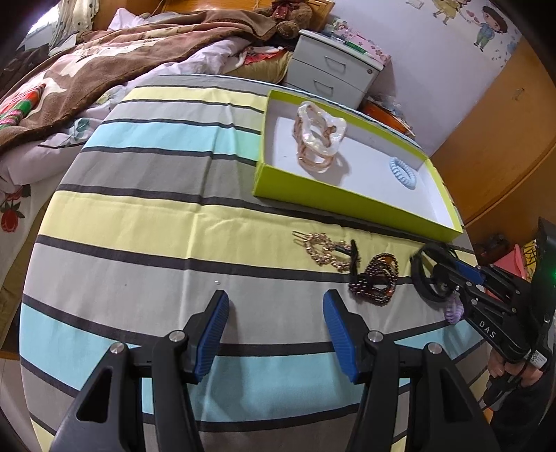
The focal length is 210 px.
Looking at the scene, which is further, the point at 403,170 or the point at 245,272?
the point at 403,170

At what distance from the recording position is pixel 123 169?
14.4 cm

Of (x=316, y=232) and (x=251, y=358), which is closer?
(x=251, y=358)

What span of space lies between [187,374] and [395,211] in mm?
195

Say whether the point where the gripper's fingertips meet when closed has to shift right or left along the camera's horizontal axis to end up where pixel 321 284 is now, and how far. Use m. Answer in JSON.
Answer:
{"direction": "right", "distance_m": 0.034}

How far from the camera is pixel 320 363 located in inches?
4.84

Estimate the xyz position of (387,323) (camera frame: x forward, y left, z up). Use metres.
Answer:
(0.151, -0.094, -0.070)

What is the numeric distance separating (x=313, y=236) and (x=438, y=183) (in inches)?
10.04

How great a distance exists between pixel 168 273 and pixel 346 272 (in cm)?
13.1

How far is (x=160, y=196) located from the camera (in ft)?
0.471

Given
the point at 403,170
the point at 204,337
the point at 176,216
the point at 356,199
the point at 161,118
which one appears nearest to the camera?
the point at 204,337

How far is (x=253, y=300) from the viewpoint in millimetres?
131

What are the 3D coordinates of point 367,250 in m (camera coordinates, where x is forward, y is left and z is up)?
(0.178, -0.082, -0.010)

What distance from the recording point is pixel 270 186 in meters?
0.156

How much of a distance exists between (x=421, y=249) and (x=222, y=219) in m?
0.194

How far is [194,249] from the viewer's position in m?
0.134

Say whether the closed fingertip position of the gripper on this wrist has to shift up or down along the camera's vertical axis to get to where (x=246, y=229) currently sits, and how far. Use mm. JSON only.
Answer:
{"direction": "up", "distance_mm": 42}

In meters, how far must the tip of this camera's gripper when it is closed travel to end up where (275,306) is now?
0.009

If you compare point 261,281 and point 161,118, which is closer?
point 261,281

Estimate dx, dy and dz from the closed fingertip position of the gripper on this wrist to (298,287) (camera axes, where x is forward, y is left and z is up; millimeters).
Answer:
(14, -17, 2)

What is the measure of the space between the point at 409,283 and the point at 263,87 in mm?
334

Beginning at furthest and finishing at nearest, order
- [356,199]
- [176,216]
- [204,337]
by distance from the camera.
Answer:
[356,199]
[176,216]
[204,337]

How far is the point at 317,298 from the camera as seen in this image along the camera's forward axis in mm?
144

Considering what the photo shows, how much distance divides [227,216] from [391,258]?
146mm

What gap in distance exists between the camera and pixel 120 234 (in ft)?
0.399

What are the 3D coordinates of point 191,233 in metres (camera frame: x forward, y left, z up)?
(0.139, 0.057, 0.004)

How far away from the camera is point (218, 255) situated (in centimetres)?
13.7
